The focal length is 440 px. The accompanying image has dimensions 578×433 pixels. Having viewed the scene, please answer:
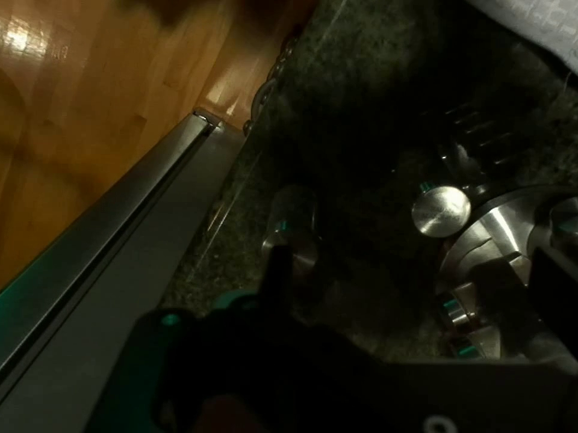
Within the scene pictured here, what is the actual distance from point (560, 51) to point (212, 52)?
42.41 inches

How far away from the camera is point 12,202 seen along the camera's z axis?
1.506m

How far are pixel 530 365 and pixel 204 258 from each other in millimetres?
389

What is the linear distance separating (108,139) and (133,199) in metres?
0.691

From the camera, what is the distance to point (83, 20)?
4.026 feet

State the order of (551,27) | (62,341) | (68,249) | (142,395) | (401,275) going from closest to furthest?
(142,395) → (551,27) → (401,275) → (62,341) → (68,249)

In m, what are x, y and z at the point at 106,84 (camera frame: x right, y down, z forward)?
(-0.516, -0.376, 1.307)

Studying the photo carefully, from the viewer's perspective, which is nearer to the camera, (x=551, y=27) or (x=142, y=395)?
(x=142, y=395)

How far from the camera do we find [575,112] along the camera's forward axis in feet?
1.188

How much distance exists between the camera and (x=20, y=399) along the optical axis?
0.460m

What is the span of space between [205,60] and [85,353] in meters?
0.945

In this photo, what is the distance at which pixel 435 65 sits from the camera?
354 mm

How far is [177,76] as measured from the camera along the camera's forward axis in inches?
50.61

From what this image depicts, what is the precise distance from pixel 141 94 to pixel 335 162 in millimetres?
1071

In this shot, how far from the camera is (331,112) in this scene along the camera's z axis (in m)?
0.378

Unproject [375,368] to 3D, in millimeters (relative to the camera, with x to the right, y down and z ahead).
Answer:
(17, 30, 86)

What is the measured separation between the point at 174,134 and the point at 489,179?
0.841 metres

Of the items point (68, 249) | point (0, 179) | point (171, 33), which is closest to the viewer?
point (68, 249)

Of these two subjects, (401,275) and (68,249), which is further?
(68,249)

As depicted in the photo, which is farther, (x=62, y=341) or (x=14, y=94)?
(x=14, y=94)

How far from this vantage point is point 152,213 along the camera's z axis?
78.9 centimetres

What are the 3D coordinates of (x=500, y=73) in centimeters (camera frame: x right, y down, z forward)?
(17.5, -11.9, 35.2)

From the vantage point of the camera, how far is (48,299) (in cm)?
55.3
